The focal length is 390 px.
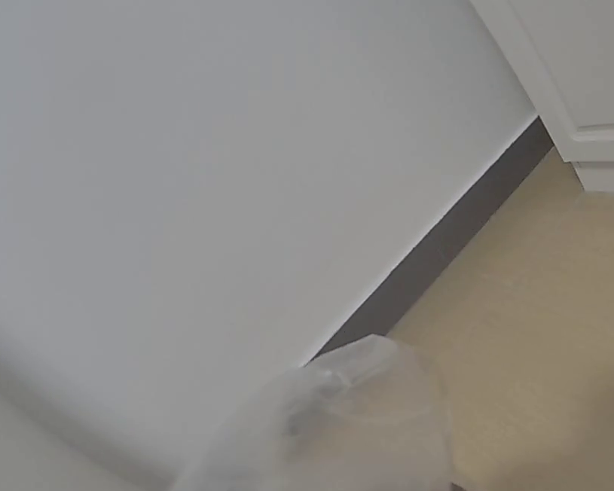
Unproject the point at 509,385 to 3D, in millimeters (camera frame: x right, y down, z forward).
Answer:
(281, 198, 476)

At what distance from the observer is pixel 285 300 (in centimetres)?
75.4

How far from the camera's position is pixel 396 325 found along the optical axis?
0.802 m

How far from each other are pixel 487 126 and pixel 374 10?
353mm

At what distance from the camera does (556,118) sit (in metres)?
0.564

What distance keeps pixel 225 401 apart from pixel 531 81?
2.667 feet

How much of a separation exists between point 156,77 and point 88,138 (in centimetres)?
15.1

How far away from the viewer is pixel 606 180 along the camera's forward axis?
0.570 m

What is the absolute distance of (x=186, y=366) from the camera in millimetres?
727

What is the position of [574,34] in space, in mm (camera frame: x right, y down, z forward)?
(345, -306, 419)

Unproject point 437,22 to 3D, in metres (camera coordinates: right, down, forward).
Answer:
(0.250, -0.481, 0.740)

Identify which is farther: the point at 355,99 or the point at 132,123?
the point at 355,99

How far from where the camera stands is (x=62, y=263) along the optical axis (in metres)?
0.659

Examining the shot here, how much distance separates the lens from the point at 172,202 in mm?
689

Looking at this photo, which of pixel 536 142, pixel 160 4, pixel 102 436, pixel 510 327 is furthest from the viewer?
pixel 536 142

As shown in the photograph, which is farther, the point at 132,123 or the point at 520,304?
the point at 132,123

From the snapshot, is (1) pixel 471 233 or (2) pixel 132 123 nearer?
(2) pixel 132 123

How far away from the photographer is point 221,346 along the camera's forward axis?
738mm

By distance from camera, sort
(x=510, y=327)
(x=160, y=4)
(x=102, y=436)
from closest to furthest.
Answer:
(x=510, y=327), (x=160, y=4), (x=102, y=436)

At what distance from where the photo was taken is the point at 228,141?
0.695 metres

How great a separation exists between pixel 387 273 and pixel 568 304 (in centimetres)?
37.4

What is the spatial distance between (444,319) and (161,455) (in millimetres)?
636

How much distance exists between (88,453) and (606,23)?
1.122m
